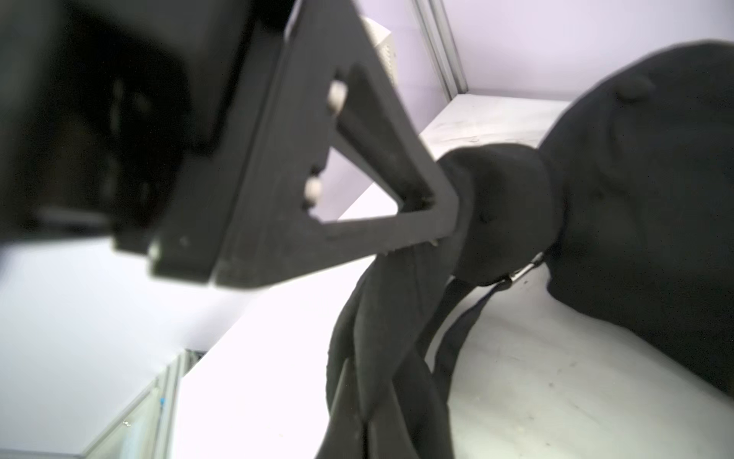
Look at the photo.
Prompt: Find the depth of point [534, 61]. Round it.
Response: 0.37 m

Prompt: Who is nearer to the camera, point [67, 336] or point [205, 436]?
Response: point [205, 436]

Prompt: the depth at point [531, 399]? Round it.
Response: 0.19 m

Prompt: Give me the depth of point [554, 437]. Round it.
Response: 0.18 m

Prompt: Seen from the camera, which is farther off, point [497, 389] or point [167, 362]?
Response: point [167, 362]

Prompt: How far do you reckon point [534, 61] is from point [167, 362]? Round it.
Response: 0.81 m

Prompt: In three-dimensional space, how far apart are point [67, 336] and point [554, 437]? Round it.
Response: 0.66 m

